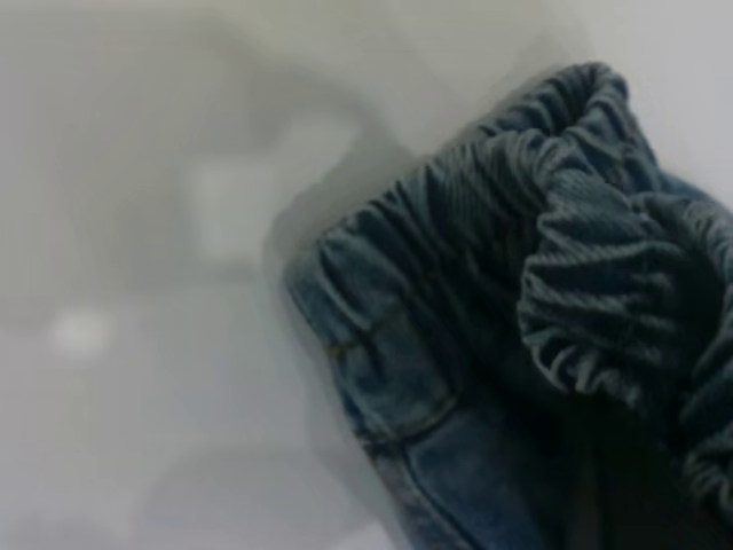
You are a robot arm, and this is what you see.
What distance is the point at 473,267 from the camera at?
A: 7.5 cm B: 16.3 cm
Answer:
B: 16.3 cm
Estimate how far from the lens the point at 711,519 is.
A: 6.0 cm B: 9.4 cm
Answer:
B: 9.4 cm
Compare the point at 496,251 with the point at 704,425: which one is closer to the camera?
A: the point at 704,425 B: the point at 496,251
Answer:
A: the point at 704,425
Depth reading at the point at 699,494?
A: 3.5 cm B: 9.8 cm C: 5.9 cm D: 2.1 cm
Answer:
B: 9.8 cm
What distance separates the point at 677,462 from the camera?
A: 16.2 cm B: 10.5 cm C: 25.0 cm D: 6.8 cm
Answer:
B: 10.5 cm
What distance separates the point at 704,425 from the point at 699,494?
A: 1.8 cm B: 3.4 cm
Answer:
A: 1.8 cm
